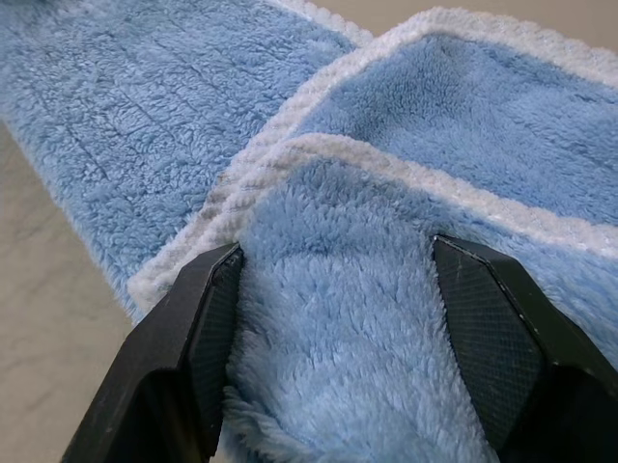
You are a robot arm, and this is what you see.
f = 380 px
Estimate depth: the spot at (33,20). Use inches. 5.4 inches
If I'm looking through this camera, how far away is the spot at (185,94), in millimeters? 126 millimeters
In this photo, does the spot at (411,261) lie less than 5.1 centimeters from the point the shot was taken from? No
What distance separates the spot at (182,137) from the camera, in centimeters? 11.8 centimeters
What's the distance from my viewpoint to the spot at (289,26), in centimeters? 13.2 centimeters
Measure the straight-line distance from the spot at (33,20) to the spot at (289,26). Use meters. 0.094 meters
